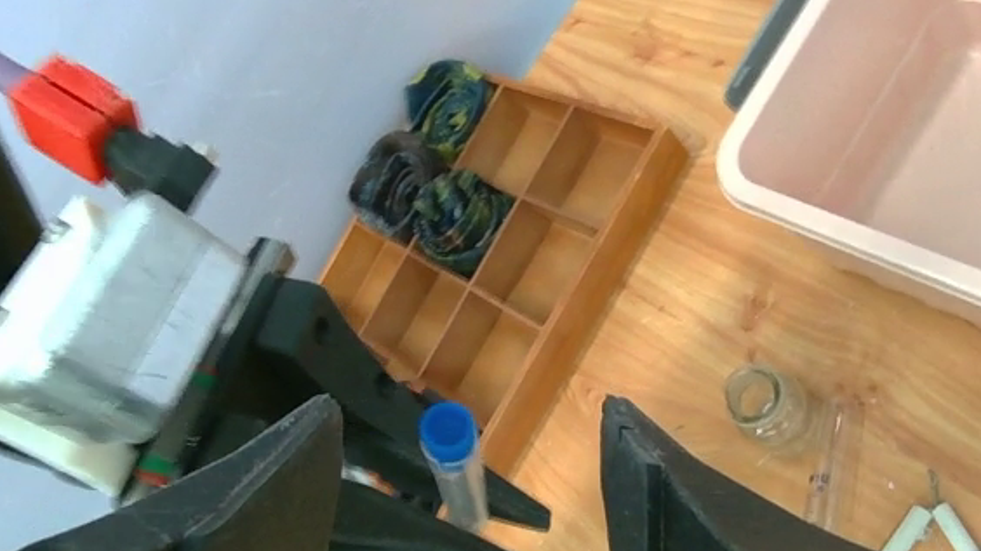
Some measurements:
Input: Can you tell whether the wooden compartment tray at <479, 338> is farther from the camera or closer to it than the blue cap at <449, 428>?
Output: farther
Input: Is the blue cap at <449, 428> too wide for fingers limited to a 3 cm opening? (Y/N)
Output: N
